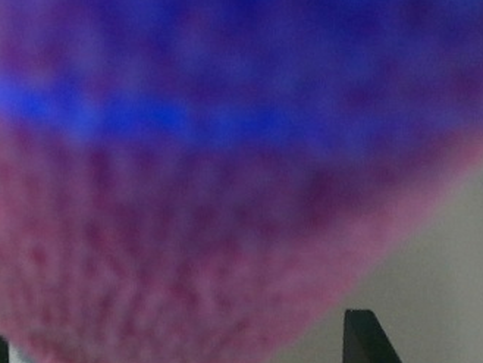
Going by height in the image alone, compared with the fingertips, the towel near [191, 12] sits higher.
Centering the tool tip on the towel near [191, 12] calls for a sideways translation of 0.002 metres to the right.
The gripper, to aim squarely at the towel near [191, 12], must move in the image up.
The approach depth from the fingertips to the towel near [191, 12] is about 0.044 metres.
